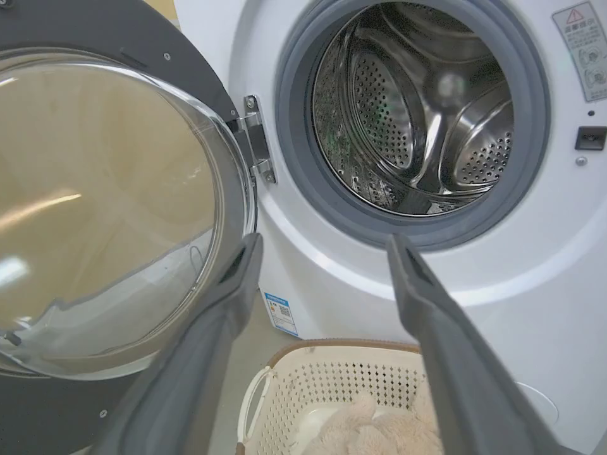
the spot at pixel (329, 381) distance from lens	573mm
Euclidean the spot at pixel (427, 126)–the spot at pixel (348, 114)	212mm
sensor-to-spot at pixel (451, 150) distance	702mm
